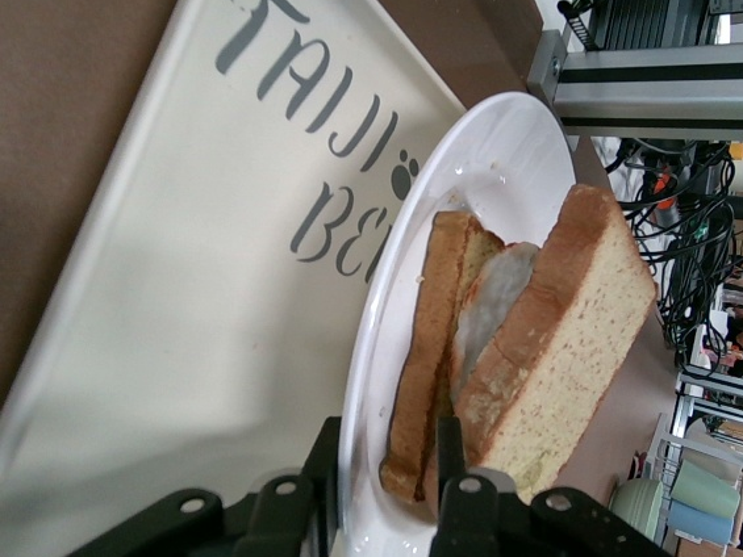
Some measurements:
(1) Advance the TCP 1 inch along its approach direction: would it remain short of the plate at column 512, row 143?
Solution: yep
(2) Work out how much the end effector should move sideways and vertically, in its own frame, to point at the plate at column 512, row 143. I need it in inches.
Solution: To center the plate at column 512, row 143 on the tool axis, the gripper moves 1.9 inches to the right and 4.1 inches up.
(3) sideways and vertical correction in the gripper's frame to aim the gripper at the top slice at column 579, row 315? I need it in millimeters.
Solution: Move the gripper 68 millimeters to the right and 37 millimeters up.
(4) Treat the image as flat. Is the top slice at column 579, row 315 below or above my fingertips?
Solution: The top slice at column 579, row 315 appears above the fingertips in the image.
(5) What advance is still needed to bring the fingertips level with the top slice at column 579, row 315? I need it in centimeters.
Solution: 3.0 centimeters.
